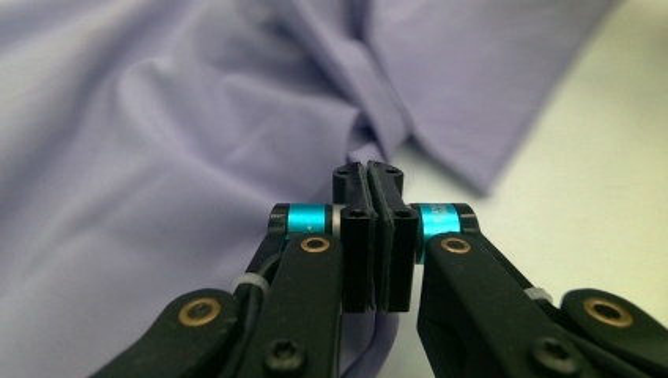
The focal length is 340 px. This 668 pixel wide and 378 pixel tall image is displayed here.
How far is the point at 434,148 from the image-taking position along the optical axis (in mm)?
141

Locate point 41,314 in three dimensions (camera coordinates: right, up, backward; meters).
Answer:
(-0.085, -0.036, -0.099)

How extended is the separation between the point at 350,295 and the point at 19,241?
0.109 metres

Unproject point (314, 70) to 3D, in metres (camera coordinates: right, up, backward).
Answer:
(-0.009, 0.056, -0.161)

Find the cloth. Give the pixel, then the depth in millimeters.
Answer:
(159,118), 140 millimeters

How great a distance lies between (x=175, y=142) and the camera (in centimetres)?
13.5

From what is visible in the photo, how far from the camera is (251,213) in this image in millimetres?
121

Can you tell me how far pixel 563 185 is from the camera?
0.465 feet

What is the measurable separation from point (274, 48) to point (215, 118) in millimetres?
47

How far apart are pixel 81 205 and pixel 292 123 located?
0.261 ft

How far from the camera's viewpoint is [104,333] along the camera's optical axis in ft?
0.327

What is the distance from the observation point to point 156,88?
0.146m

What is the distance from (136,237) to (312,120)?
7.6 cm

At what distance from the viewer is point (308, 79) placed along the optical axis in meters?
0.160

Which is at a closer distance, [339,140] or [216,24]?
[339,140]

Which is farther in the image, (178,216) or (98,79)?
(98,79)

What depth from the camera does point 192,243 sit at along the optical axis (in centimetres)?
11.6
